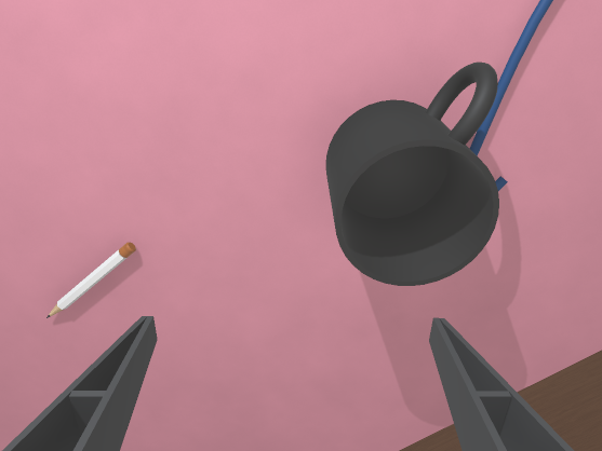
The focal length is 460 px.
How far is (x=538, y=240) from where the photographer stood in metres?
0.330

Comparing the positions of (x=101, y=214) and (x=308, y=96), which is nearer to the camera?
(x=308, y=96)

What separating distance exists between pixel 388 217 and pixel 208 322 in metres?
0.161

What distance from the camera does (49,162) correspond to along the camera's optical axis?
0.298 metres

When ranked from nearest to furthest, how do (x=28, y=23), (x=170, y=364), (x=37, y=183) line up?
(x=28, y=23), (x=37, y=183), (x=170, y=364)

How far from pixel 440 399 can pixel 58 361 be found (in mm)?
323

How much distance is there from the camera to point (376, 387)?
0.398m

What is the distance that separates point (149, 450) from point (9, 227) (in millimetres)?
243

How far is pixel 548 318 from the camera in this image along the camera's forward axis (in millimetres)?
364

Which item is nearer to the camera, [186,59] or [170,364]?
[186,59]

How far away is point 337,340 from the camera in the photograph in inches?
14.63

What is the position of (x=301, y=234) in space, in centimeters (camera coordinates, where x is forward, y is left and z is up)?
(32.5, 0.0, -0.6)

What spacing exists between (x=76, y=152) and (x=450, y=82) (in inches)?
9.05

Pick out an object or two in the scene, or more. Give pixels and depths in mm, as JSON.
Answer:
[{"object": "mug", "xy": [415, 188], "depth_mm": 305}, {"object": "pencil", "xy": [94, 277], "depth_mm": 331}]

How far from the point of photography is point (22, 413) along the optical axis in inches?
15.97

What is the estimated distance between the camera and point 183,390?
39.5 centimetres

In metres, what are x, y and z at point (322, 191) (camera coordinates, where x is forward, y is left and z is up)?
(0.310, -0.015, 0.023)

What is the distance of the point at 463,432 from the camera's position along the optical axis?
0.320 feet
